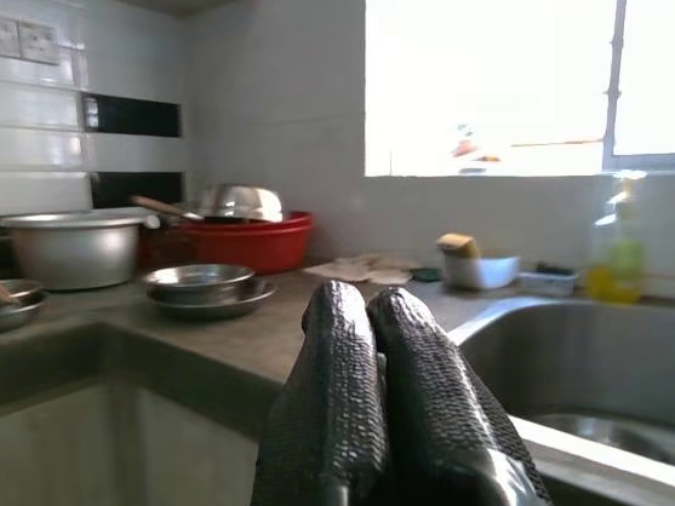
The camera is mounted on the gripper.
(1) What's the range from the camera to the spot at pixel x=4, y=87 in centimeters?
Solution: 103.1 cm
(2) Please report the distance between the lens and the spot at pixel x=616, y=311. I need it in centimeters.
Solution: 73.3 cm
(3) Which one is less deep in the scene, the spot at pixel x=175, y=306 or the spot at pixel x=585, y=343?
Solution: the spot at pixel x=175, y=306
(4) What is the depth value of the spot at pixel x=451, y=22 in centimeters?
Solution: 103.5 cm
